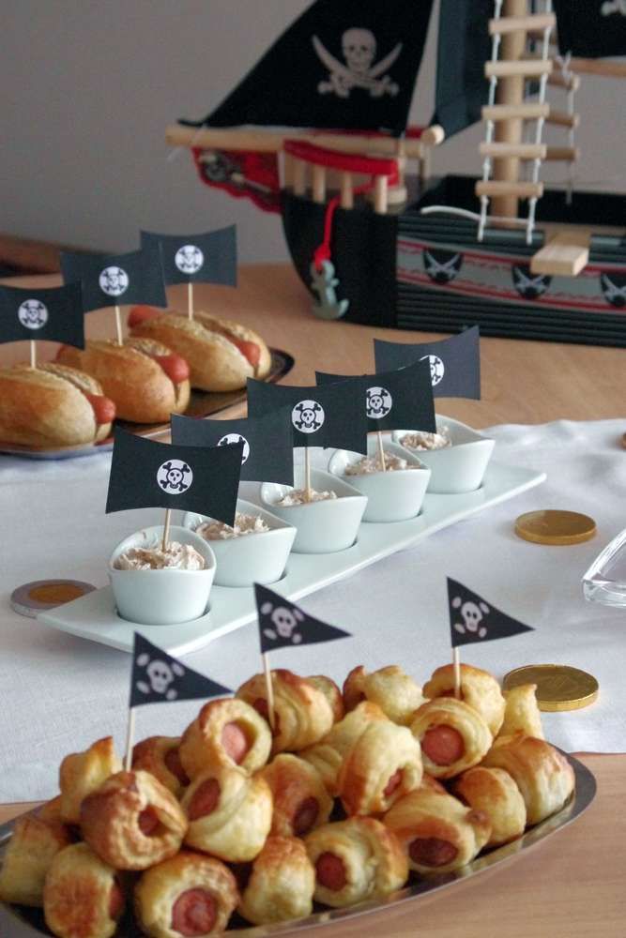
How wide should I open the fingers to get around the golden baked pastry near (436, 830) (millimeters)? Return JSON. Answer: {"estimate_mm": 37}
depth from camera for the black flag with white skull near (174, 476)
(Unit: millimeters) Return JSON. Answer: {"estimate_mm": 1000}
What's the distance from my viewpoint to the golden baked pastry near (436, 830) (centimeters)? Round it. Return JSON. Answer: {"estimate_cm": 77}
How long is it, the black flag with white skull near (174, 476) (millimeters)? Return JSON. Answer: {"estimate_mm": 61}
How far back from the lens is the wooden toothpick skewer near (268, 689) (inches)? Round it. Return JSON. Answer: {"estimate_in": 32}
